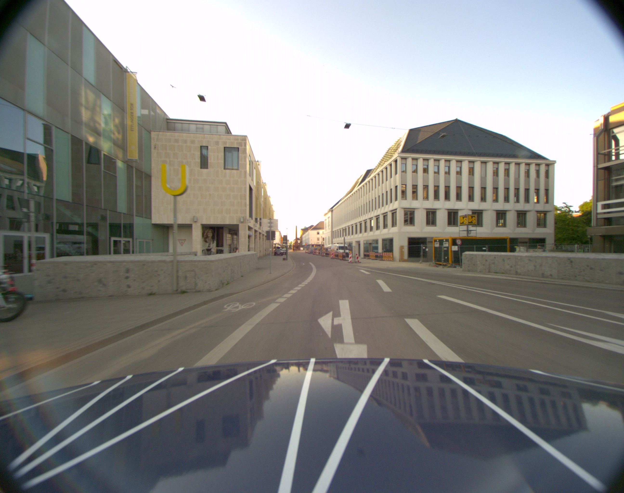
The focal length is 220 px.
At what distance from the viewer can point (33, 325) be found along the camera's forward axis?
492 cm

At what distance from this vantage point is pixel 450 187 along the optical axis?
2762 centimetres

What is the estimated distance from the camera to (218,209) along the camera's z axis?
23.9m

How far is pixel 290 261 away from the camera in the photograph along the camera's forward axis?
1131 inches

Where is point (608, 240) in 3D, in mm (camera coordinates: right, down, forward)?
(23983, -687, 17815)

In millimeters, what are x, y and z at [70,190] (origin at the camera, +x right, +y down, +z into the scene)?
(-16067, -3872, 14526)

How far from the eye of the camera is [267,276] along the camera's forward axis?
13.1 m

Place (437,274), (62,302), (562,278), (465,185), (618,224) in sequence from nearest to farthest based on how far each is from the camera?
(62,302) → (562,278) → (437,274) → (618,224) → (465,185)

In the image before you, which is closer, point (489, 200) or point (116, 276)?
point (116, 276)

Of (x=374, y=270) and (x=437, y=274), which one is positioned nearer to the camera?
(x=437, y=274)

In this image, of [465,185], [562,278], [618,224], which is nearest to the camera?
[562,278]

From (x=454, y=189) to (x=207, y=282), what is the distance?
99.3 feet

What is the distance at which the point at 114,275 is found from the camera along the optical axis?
23.0 ft

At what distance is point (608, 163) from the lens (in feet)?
55.9

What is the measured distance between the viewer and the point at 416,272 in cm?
1561

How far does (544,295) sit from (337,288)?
689 centimetres

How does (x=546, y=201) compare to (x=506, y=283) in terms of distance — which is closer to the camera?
(x=506, y=283)

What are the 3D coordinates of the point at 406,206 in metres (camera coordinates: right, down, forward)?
(11.30, -5.17, 26.58)

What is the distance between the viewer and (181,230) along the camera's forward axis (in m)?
26.6

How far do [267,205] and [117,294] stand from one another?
1335 inches

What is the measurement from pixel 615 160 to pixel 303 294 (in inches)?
1169

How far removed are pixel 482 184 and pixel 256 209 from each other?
29.5m

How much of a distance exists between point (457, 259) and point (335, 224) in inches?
1719
